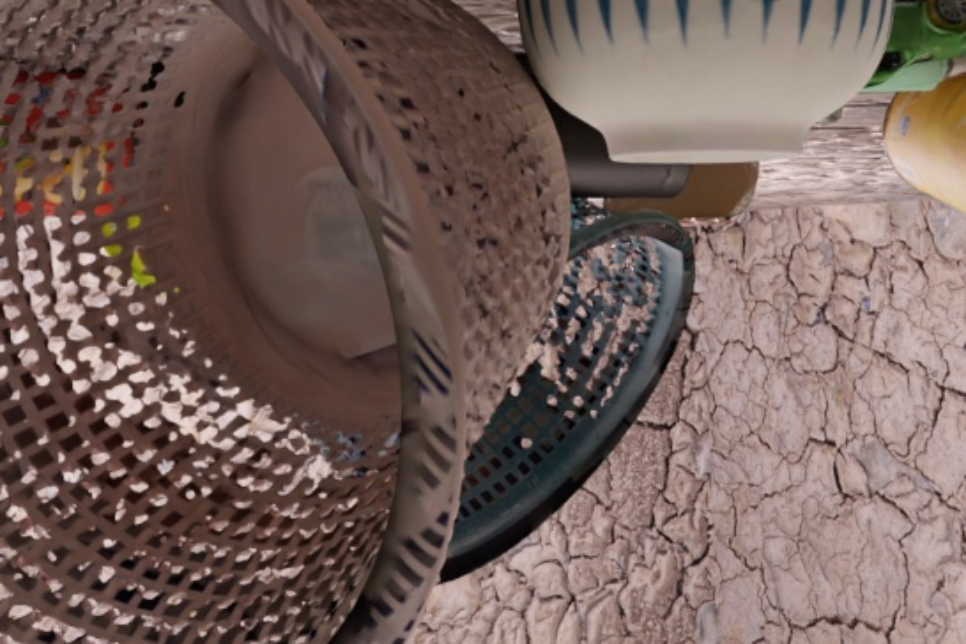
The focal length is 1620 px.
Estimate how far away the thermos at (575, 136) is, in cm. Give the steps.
Edges: (287, 91), (673, 199)
True size parallel to the image plane ≈ 17.8 cm
Size in the image = √((673 − 287)² + (199 − 91)²) = 401 px
Depth = focal length × true size ÷ size in the image = 1620 × 17.8 ÷ 401 = 71.9 cm
